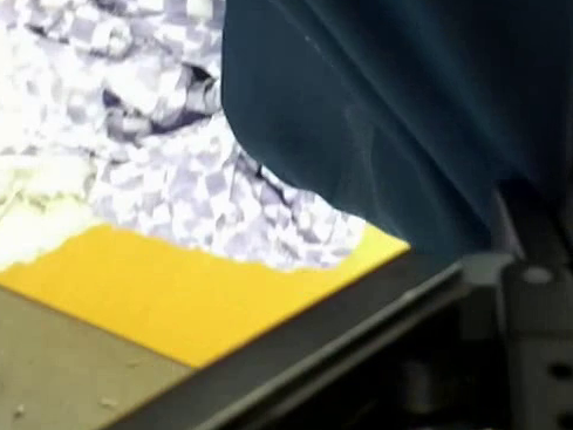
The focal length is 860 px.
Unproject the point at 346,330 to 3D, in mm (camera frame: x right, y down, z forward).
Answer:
(8, 15, 112)

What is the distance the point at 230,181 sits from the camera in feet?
1.883

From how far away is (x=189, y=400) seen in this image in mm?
99

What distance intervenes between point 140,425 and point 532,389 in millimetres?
42

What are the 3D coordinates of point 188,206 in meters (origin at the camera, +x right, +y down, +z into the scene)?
(-0.064, -0.006, 0.582)

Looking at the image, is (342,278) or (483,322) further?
(342,278)

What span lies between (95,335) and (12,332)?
72 mm

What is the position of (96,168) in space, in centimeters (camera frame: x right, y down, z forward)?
(-12.5, -3.2, 59.7)

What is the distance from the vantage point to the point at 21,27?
1.808 ft

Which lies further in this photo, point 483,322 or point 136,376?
point 136,376

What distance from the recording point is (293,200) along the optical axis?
23.27 inches

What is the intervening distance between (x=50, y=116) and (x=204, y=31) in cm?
12.9

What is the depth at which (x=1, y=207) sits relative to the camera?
0.638m

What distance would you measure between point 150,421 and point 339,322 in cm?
2.9

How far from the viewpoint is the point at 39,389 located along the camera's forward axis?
2.417ft

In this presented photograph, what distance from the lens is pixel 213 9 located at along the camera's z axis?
1.671ft

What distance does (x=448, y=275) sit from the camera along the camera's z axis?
124mm

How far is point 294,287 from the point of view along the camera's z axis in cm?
76.0

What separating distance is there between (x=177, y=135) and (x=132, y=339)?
12.78 inches
